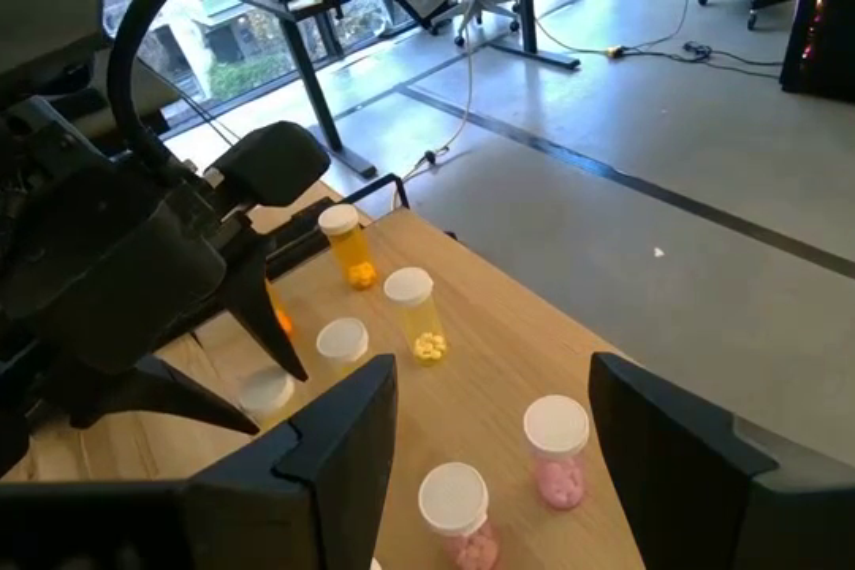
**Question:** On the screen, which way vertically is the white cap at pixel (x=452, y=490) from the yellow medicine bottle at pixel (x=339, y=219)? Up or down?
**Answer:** down

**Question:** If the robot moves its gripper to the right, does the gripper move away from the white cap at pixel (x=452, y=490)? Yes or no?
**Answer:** yes

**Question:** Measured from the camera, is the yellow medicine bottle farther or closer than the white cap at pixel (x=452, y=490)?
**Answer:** farther

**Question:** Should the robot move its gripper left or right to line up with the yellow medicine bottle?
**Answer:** left

